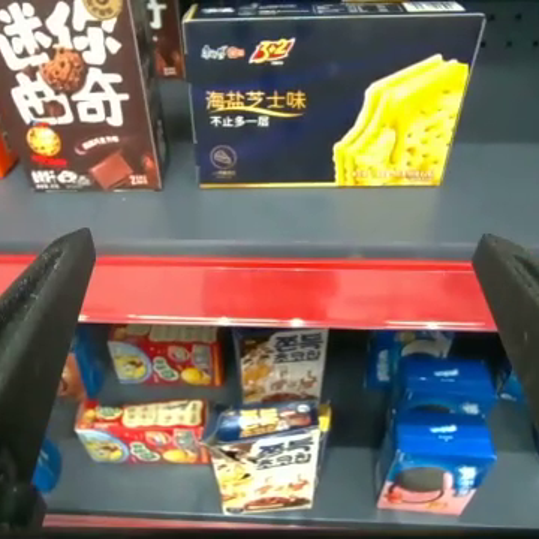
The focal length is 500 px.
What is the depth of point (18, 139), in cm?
30.3
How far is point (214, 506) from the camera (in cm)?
55.5
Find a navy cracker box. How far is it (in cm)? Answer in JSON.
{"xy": [328, 98], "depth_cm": 28.8}
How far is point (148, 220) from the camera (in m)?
0.30
